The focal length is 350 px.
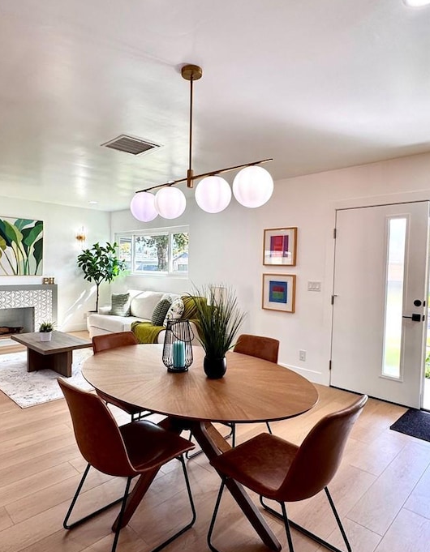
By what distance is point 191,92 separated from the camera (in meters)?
1.97

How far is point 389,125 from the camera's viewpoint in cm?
268

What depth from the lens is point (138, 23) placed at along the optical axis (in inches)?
62.5

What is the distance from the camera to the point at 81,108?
2444 millimetres

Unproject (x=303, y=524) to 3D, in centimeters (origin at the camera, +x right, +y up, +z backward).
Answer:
(47, -132, -179)

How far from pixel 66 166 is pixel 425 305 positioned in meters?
3.96

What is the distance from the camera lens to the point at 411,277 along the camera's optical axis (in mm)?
3361

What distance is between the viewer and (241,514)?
6.08 feet

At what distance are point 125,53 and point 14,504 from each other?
2.51 metres

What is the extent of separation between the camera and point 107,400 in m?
2.09

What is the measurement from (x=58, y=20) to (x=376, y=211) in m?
3.10

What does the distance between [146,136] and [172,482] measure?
2641mm

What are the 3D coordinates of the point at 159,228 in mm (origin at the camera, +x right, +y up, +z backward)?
(-1001, 846, -6231)

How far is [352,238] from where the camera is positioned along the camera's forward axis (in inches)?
148

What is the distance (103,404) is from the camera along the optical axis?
1345 mm

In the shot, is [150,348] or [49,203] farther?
[49,203]

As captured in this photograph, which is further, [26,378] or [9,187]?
[9,187]

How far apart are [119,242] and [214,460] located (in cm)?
611

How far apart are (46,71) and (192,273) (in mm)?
3789

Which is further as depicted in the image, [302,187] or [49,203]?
[49,203]

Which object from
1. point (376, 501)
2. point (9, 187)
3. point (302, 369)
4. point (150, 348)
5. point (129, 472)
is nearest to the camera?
point (129, 472)

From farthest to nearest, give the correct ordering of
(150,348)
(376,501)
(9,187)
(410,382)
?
(9,187) > (410,382) > (150,348) > (376,501)

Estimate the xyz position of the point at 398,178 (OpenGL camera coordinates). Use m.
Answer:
(1.77, 0.93, -3.46)
